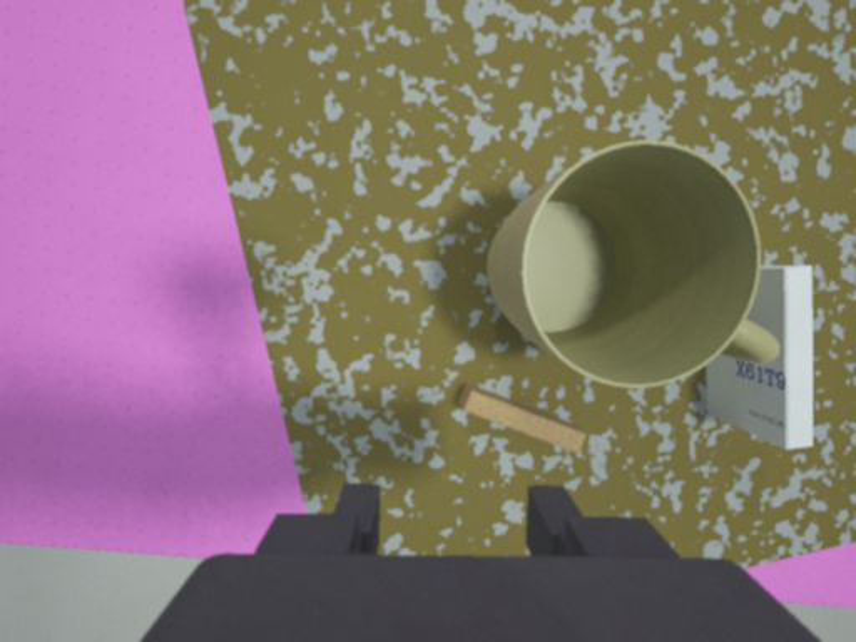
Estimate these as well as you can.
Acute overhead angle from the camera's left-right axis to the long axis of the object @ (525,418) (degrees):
22
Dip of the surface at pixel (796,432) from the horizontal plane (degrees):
2
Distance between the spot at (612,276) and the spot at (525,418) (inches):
3.3
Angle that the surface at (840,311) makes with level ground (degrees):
0
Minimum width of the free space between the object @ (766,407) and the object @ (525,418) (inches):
2.9
